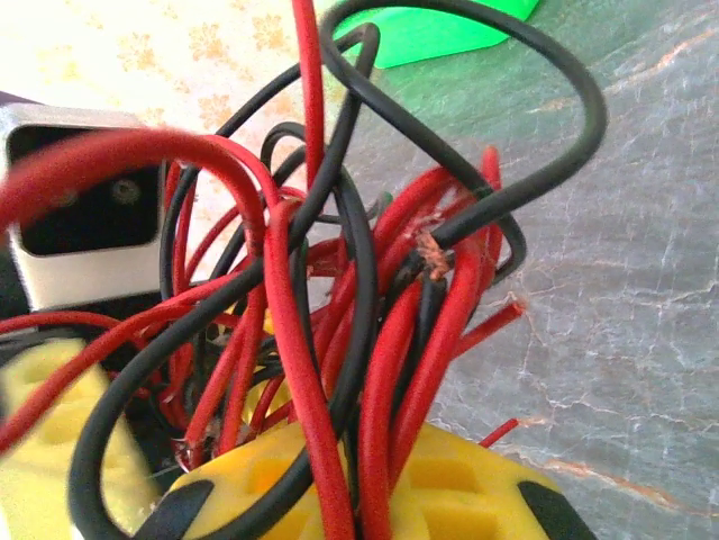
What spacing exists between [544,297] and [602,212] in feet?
0.200

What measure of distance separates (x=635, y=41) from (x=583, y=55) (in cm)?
3.8

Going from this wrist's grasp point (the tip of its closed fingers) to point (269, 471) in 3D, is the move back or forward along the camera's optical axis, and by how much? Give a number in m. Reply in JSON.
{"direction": "back", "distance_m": 0.025}

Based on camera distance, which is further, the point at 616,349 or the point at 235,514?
the point at 616,349

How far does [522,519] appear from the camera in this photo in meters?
0.055

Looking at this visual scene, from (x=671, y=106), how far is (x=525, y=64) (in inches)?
6.40

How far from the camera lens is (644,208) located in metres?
0.240

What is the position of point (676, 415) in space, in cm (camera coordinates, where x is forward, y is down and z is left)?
(18.4, 6.3, -13.2)

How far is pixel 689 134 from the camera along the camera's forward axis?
0.790 ft

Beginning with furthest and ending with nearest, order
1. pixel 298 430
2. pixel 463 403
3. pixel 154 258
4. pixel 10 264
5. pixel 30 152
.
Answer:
pixel 463 403 → pixel 10 264 → pixel 154 258 → pixel 30 152 → pixel 298 430

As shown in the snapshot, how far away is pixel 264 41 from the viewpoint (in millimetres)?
652

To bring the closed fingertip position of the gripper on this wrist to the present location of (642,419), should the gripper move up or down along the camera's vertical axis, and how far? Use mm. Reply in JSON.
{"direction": "down", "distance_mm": 32}

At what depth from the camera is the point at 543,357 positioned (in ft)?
0.794

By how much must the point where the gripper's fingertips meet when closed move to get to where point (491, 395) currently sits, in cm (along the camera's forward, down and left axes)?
(16.2, 4.0, -7.4)

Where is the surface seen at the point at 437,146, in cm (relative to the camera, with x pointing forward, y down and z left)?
(7.6, -2.1, -1.3)

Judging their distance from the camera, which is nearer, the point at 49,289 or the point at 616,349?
the point at 49,289

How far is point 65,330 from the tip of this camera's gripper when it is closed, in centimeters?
10.7

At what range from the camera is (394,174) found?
0.473 m

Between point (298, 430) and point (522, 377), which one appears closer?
point (298, 430)

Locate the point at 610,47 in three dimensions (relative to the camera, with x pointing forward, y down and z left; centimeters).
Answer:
(32.1, -16.1, -18.2)

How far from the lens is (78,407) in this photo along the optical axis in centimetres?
10.0

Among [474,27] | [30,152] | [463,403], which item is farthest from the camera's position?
[474,27]

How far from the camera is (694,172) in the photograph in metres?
0.228

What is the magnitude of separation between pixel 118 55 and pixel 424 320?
67.5cm

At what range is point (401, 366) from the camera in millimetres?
67

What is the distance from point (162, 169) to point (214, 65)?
568 mm

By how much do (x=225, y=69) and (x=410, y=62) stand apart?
0.889 feet
